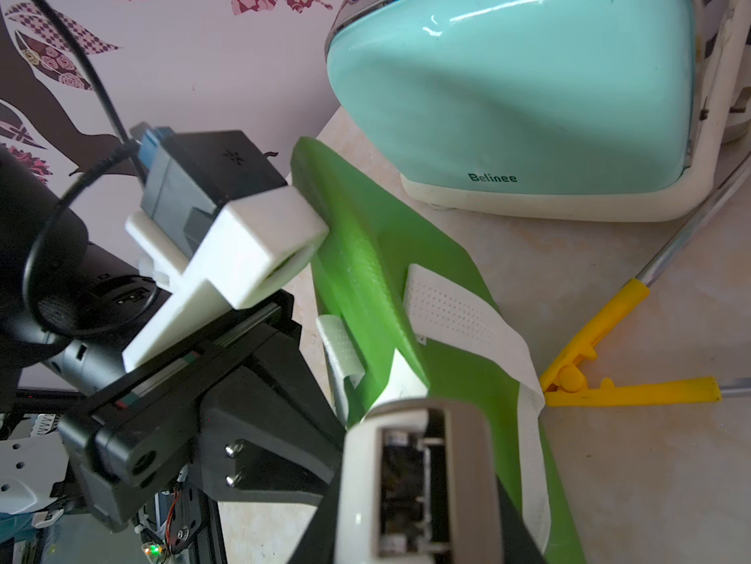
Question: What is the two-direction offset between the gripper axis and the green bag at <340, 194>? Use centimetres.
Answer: Move the gripper 2.9 centimetres to the left and 6.2 centimetres up.

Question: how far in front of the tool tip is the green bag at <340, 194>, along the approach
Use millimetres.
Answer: About 60 millimetres along the axis.

